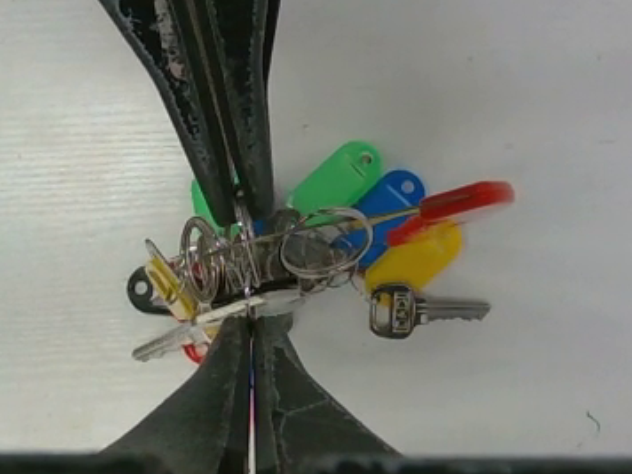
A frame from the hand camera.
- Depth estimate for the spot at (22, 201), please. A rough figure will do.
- about 30 centimetres
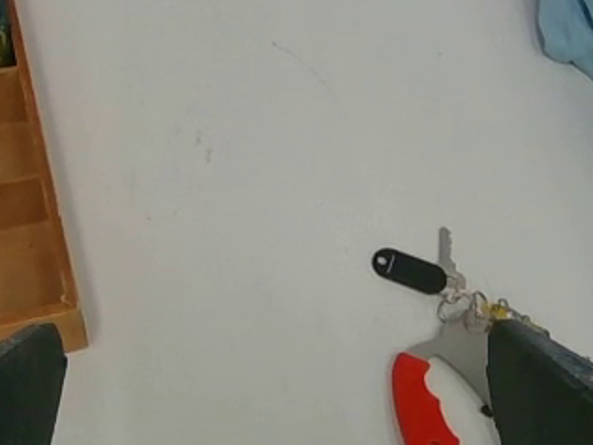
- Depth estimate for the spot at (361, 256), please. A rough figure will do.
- about 47 centimetres
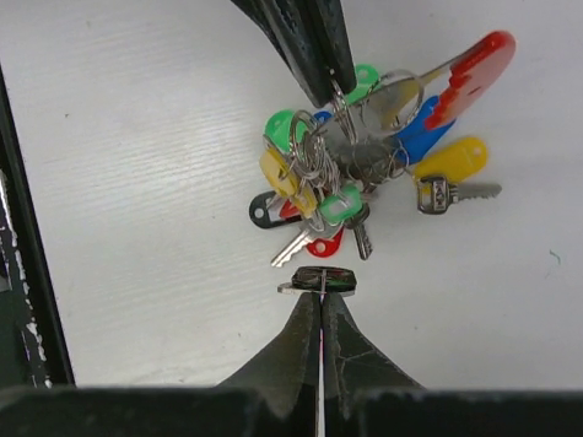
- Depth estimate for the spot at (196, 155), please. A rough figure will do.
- about 30 centimetres
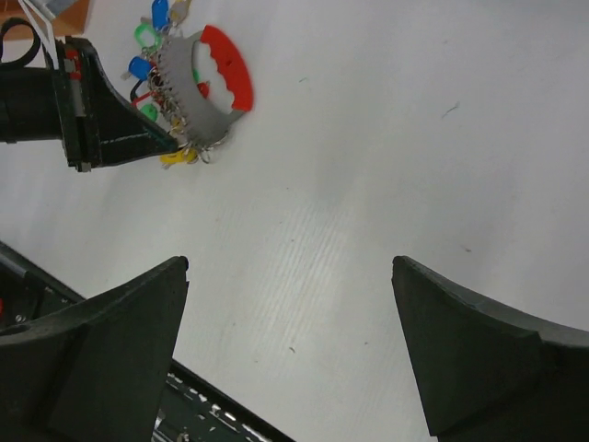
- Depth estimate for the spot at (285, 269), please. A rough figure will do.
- about 33 centimetres
